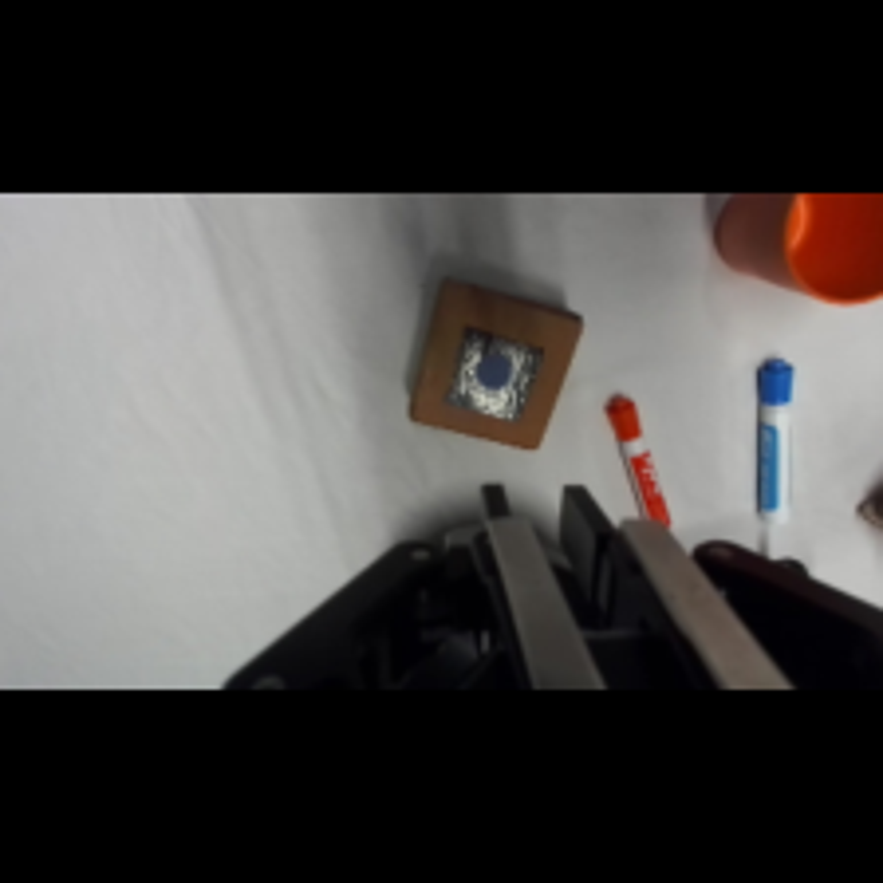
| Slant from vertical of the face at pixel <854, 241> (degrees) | 16 |
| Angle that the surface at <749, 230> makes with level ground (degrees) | 81 |
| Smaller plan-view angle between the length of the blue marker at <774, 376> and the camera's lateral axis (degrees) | 78 |
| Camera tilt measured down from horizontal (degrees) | 70 |
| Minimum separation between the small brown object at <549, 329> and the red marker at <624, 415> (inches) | 2.0 |
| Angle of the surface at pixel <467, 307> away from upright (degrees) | 89 |
